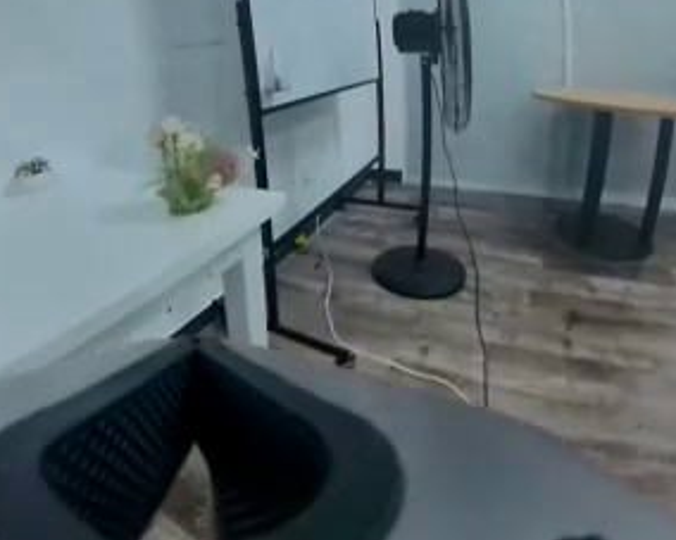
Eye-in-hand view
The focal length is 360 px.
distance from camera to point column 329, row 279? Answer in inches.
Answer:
68.5 inches
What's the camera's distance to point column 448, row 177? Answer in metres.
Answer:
2.727 metres
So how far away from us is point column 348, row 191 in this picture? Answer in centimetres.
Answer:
245.6 centimetres
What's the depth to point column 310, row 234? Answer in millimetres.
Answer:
2114 millimetres
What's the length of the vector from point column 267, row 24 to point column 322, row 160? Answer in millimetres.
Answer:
1165 millimetres
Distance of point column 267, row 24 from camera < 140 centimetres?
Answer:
yep
